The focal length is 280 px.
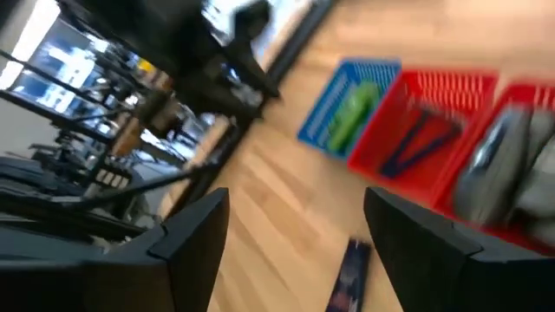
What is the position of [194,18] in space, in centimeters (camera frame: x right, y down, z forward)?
(-7.7, -12.9, 26.3)

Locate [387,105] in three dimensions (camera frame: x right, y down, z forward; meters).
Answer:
(0.143, -0.066, 0.363)

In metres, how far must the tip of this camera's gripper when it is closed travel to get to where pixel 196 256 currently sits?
0.05

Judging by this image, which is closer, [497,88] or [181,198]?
[497,88]

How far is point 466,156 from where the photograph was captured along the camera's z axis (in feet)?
0.87

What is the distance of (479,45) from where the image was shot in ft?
1.20

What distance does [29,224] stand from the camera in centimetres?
50.4

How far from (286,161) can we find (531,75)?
1.173 ft

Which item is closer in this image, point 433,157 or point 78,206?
point 433,157

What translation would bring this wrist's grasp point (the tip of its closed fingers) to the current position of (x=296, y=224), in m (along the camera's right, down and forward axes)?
(0.020, 0.090, 0.335)

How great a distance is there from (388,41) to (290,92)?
0.22 meters

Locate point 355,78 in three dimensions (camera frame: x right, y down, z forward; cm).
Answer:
(12.9, -12.6, 45.7)

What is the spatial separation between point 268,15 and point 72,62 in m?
3.55

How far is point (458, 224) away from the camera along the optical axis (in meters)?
0.07

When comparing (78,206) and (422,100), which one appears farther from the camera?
(78,206)

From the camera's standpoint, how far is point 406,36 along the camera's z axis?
462mm

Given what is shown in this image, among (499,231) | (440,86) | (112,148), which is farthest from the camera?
(112,148)

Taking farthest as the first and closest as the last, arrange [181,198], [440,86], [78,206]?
[181,198], [78,206], [440,86]

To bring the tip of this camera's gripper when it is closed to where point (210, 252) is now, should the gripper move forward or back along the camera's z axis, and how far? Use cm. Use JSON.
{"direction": "back", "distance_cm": 2.6}

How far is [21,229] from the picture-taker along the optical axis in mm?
502

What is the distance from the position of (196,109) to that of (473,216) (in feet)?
0.89

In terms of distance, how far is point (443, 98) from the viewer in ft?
1.16

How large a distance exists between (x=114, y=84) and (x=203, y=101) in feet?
5.47

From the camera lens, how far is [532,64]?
1.035ft

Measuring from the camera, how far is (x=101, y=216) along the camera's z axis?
57.6 cm

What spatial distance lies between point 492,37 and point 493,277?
428 mm

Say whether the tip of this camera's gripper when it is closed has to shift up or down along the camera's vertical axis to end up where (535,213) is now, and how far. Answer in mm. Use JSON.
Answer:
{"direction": "down", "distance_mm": 26}
